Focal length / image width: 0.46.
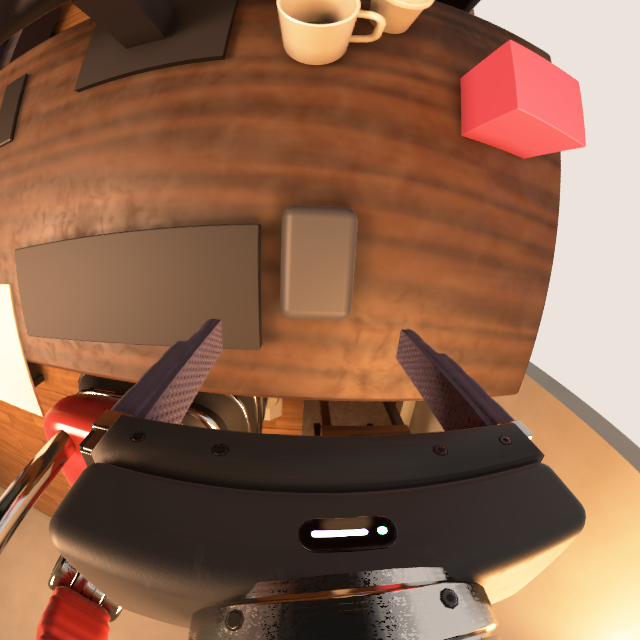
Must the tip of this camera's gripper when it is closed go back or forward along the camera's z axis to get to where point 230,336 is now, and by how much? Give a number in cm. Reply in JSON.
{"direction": "forward", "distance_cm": 15.7}

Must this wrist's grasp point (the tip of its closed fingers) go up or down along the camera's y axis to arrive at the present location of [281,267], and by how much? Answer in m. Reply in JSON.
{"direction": "up", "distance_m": 0.077}

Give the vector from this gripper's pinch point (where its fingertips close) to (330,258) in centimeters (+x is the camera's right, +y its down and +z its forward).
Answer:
(1.8, -8.6, 12.6)

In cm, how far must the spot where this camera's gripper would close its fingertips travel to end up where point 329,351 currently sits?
19.8

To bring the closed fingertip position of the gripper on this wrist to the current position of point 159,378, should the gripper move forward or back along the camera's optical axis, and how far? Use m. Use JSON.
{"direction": "back", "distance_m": 0.095}

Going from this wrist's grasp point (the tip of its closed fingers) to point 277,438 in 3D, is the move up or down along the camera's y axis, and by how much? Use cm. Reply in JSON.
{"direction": "down", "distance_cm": 1.7}

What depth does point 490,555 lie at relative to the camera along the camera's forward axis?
0.122ft

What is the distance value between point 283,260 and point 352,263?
0.082 meters

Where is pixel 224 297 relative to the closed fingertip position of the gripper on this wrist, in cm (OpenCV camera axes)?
(-11.2, -4.2, 14.1)

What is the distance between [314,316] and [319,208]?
130mm

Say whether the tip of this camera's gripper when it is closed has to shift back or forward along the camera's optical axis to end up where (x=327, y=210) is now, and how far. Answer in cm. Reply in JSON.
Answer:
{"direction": "forward", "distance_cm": 11.2}

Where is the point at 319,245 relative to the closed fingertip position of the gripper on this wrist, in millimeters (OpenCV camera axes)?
(5, -100, 121)

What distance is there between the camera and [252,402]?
0.710 meters

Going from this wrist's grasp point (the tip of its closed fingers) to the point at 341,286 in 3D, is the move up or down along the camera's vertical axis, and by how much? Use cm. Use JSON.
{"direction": "up", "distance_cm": 5.4}

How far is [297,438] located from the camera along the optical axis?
7.4 cm

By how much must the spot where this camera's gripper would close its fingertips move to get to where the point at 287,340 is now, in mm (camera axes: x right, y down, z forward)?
(-38, 13, 186)

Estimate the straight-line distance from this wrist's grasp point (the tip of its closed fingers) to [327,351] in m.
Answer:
0.197

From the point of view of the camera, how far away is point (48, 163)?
280 millimetres

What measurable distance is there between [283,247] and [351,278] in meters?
0.089

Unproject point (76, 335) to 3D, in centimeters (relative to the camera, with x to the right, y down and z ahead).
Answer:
(-38.7, 2.5, 35.1)
